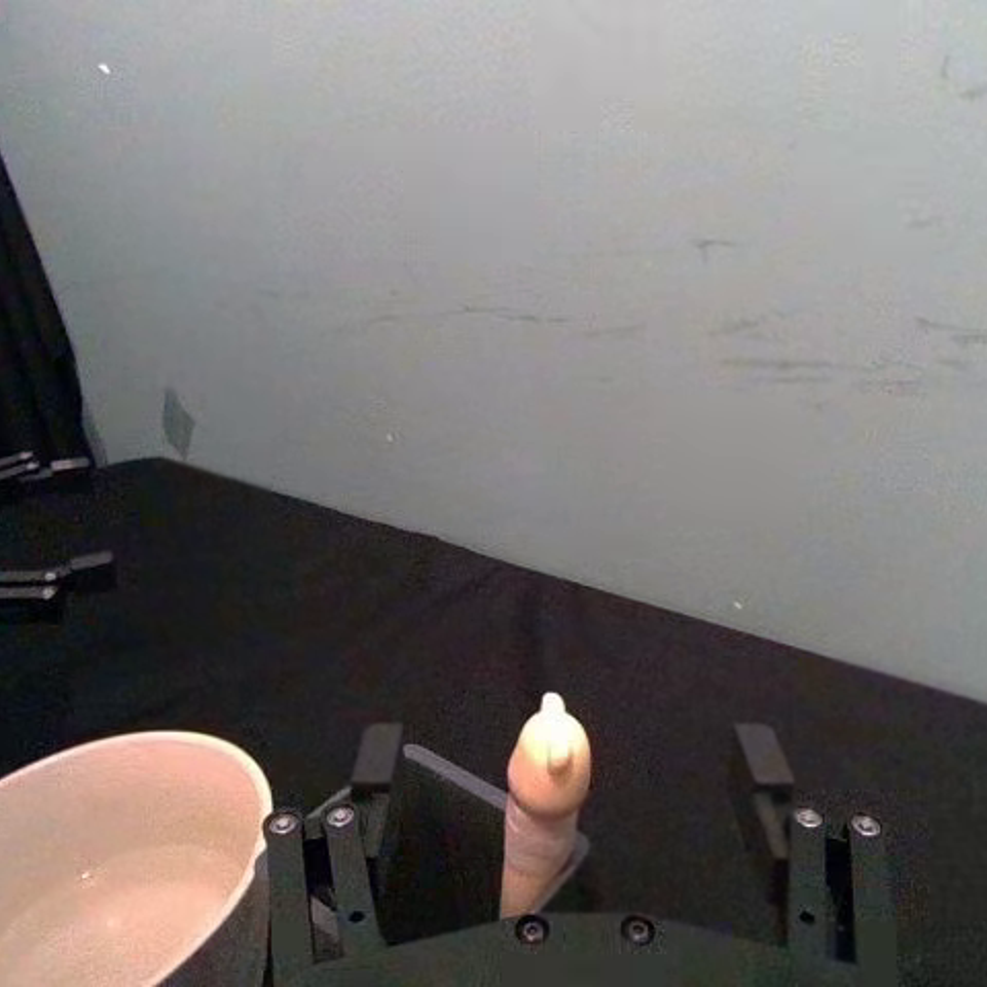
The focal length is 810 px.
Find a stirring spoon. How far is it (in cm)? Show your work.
Location: (547, 807)
Opposite edges: (507, 803), (579, 809)
Apparent size = √((579 - 507)² + (809 - 803)²) = 72 px
Real size ≈ 1.5 cm
Distance = focal length × real size / apparent size = 810 × 1.5 / 72 = 16.9 cm
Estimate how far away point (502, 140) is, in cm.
45.9
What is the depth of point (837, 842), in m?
0.133
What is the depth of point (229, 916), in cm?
23.3
